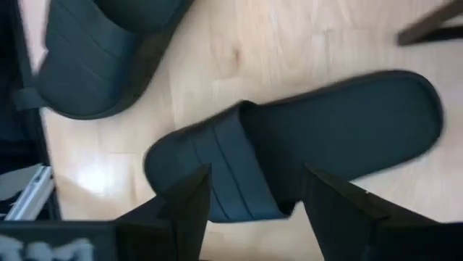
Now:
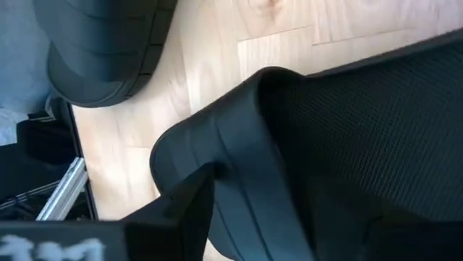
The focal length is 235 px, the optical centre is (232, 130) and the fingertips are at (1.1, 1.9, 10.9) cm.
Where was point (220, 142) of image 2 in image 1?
[218, 147]
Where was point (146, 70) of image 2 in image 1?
[139, 93]
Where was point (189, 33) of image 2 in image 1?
[177, 70]
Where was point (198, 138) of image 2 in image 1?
[199, 143]
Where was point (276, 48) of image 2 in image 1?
[239, 86]
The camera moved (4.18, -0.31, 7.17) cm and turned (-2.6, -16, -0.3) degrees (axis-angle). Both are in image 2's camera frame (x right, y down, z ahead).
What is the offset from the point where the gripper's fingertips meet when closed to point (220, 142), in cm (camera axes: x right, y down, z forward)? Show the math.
Same point in image 1: (218, 147)
Lens distortion: small
Without the rotation = (218, 147) rotated by (2.6, 16, 0.3) degrees = (284, 137)
Shift in x = 284 - 220 = 64 px
Pixels from centre = 284 - 232 = 52 px
Depth = (focal length * move right - pixels from centre * move ahead) / shift = (235 * 4.18 - 52 * 7.17) / 64 = (982.3 - 372.84) / 64 = 609.46 / 64 = 9.5 cm
Right of the camera = (x - centre x) * depth / focal length = (220 - 232) * 9.5 / 235 = -0.5 cm
Down from the camera = (y - centre y) * depth / focal length = (142 - 130) * 9.5 / 235 = 0.5 cm
From the fingertips = (right, down, depth) - fingertips = (-0.5, 0.5, 9.5) - (1.1, 1.9, 10.9) = (-1.6, -1.4, -1.4) cm
Would the fingertips close on that exact spot? maybe
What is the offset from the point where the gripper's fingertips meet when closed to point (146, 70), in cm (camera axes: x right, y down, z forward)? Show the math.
Same point in image 1: (139, 93)
Lens distortion: small
Without the rotation = (139, 93) rotated by (2.6, 16, 0.3) degrees = (209, 84)
Shift in x = 209 - 146 = 63 px
Pixels from centre = 209 - 232 = -23 px
Depth = (focal length * move right - pixels from centre * move ahead) / shift = (235 * 4.18 - (-23) * 7.17) / 63 = (982.3 - (-164.91)) / 63 = 1147.21 / 63 = 18.2 cm
Right of the camera = (x - centre x) * depth / focal length = (146 - 232) * 18.2 / 235 = -6.7 cm
Down from the camera = (y - centre y) * depth / focal length = (70 - 130) * 18.2 / 235 = -4.6 cm
From the fingertips = (right, down, depth) - fingertips = (-6.7, -4.6, 18.2) - (1.1, 1.9, 10.9) = (-7.8, -6.5, 7.3) cm
Would the fingertips close on that exact spot? no
